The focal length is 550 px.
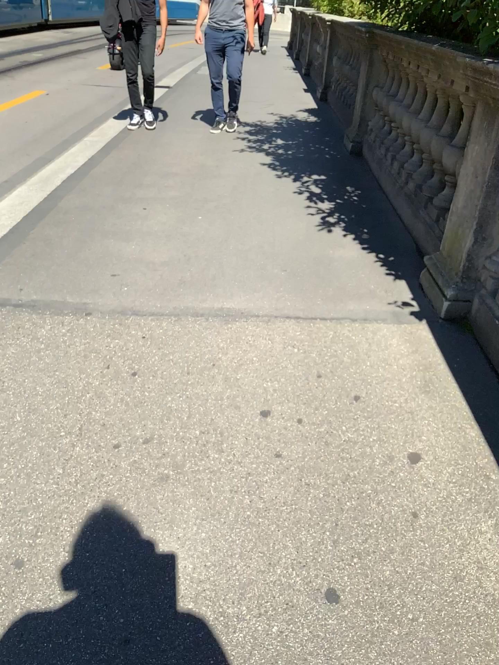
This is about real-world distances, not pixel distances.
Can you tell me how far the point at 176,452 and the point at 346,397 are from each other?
67 centimetres

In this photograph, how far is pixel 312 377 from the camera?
2.16 meters

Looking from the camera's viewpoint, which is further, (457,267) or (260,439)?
(457,267)

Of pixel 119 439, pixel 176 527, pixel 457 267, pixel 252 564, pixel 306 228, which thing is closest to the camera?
pixel 252 564

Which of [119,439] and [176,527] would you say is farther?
[119,439]

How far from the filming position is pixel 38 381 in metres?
2.04

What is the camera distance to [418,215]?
337cm

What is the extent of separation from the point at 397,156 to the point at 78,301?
8.54ft

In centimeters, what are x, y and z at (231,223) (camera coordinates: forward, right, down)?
(359, -12, -69)

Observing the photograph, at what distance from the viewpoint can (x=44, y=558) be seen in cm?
142

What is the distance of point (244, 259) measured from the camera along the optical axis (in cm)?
309

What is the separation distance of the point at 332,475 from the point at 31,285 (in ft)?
5.90

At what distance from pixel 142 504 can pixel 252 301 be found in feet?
4.21

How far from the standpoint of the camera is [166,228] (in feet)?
11.4

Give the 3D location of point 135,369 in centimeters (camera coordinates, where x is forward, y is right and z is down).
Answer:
(215, -45, 15)

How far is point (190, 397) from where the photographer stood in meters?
2.01

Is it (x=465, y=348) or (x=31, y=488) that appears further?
(x=465, y=348)

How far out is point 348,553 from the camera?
146 centimetres

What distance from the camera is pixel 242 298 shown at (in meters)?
2.67

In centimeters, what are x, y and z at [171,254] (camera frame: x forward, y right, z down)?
(312, -44, -43)

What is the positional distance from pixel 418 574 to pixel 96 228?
2771 millimetres

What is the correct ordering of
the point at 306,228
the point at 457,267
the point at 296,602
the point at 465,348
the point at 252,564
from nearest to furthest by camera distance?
the point at 296,602 → the point at 252,564 → the point at 465,348 → the point at 457,267 → the point at 306,228

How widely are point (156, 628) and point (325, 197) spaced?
133 inches
